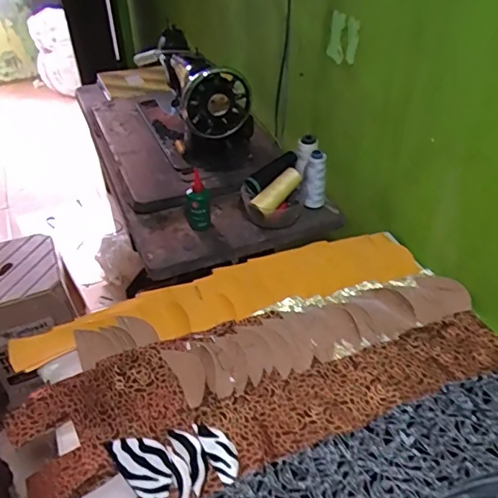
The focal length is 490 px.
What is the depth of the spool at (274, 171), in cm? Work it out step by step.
Edge pixels: (246, 189), (296, 154)
True size ≈ 11.5 cm
Size in pixels = √((296 − 246)² + (189 − 154)²) = 61 px
Distance from the camera = focal length × true size / size in pixels = 490 × 11.5 / 61 = 92.4 cm
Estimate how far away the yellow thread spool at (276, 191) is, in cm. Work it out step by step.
Edge pixels: (258, 210), (297, 171)
True size ≈ 10.3 cm
Size in pixels = √((297 − 258)² + (210 − 171)²) = 55 px
Distance from the camera = focal length × true size / size in pixels = 490 × 10.3 / 55 = 91.8 cm
